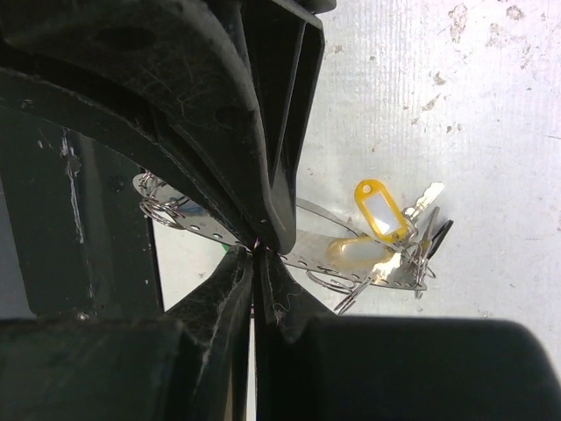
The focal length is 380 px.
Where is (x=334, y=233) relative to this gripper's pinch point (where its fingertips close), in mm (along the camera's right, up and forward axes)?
(51, 1, 139)

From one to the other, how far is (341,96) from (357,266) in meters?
0.124

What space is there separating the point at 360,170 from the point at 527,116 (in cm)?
10.9

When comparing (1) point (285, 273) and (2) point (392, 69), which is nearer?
(1) point (285, 273)

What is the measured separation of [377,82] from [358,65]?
0.017 metres

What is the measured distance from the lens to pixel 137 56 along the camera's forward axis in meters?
0.054

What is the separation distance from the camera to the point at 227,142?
0.284ft

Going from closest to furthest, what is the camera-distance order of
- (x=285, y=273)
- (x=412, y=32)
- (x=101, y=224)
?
(x=285, y=273) → (x=412, y=32) → (x=101, y=224)

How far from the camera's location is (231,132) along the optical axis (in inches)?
3.25

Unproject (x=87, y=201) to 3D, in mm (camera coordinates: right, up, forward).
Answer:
(-161, 8, 309)

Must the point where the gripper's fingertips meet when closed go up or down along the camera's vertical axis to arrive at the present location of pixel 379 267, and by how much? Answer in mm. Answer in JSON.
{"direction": "down", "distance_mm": 24}

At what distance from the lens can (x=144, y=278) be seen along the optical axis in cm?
31.8

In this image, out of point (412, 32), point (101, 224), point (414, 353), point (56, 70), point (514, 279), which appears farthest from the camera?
point (101, 224)

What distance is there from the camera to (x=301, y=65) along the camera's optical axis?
125 mm

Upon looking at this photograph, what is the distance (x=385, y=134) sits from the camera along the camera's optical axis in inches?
10.43

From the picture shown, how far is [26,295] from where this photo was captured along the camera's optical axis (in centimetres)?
33.9

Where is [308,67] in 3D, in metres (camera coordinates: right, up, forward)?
(0.009, 0.047, 0.126)

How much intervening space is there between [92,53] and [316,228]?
247 mm

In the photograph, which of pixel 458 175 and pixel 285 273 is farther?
pixel 458 175

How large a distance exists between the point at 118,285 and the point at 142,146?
0.268m

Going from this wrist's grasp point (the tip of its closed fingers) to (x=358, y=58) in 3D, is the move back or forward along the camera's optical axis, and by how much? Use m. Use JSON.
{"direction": "forward", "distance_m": 0.107}

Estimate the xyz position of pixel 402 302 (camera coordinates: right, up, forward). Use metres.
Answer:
(0.091, -0.069, 0.290)

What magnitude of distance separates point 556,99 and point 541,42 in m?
0.036

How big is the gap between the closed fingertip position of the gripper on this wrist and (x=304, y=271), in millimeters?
155

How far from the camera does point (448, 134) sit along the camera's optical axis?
25.9cm

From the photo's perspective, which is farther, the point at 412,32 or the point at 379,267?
the point at 379,267

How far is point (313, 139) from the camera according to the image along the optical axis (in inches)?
10.72
